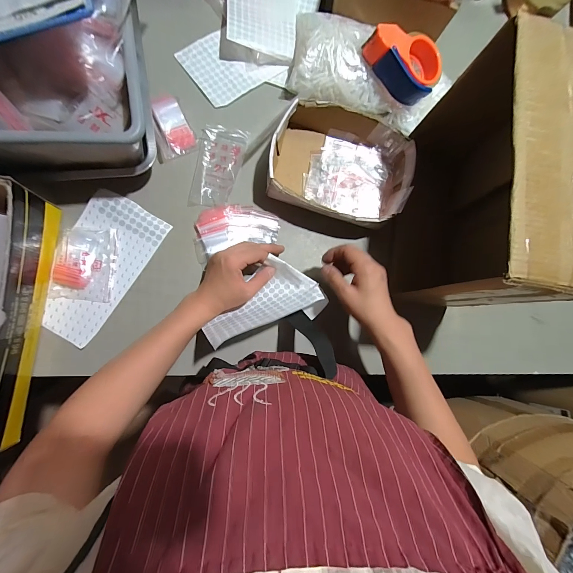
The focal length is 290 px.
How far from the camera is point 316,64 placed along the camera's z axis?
0.502 m

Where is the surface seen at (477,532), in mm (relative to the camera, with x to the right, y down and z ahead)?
(120, 155, 180)

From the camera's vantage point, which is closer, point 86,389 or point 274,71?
point 86,389

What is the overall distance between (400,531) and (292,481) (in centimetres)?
7.0

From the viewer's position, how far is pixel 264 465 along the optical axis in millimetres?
190

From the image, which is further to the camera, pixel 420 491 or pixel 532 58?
pixel 532 58

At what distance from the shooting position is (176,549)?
0.515ft

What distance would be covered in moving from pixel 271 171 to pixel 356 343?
32.1 cm

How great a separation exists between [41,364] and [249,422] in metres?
0.393

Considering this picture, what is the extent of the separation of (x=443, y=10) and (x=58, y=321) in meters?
0.842

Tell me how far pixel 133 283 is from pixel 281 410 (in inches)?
13.71

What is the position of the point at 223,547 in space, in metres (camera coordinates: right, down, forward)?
(-0.034, 0.142, 0.155)

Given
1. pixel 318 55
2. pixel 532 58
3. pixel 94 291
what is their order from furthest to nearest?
pixel 318 55, pixel 94 291, pixel 532 58

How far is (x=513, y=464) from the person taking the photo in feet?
1.689

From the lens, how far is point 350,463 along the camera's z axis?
0.658ft

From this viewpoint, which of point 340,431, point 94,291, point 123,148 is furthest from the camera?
point 94,291

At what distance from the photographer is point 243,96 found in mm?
518

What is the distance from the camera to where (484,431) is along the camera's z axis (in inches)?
23.26

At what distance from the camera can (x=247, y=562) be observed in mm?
148

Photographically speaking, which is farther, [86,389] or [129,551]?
[86,389]

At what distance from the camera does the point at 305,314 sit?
458 mm

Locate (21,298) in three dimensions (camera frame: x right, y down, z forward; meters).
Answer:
(-0.341, 0.016, 0.368)

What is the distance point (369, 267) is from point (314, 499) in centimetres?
28.1
